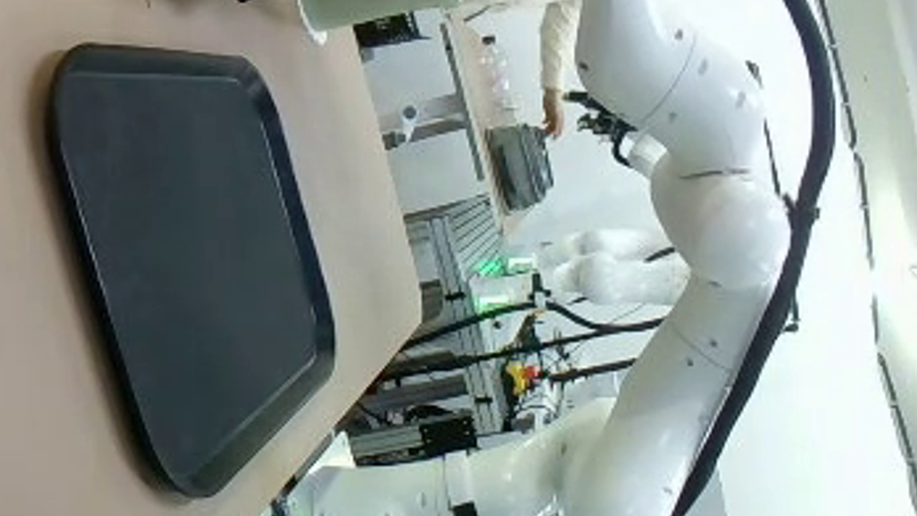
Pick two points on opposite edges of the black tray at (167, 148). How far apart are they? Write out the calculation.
Physical span ≈ 26.9 cm
Edge pixels: (138, 47), (254, 452)
Span in the image = √((254 - 138)² + (452 - 47)²) = 421 px
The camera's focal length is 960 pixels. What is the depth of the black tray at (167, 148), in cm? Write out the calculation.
Depth = focal length × physical span / span in the image = 960 × 26.9 / 421 = 61.3 cm
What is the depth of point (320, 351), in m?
0.804
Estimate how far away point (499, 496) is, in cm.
96.4
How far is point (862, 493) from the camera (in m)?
2.673
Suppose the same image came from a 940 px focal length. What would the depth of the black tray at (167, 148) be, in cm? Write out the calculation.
Depth = focal length × physical span / span in the image = 940 × 26.9 / 421 = 60.1 cm
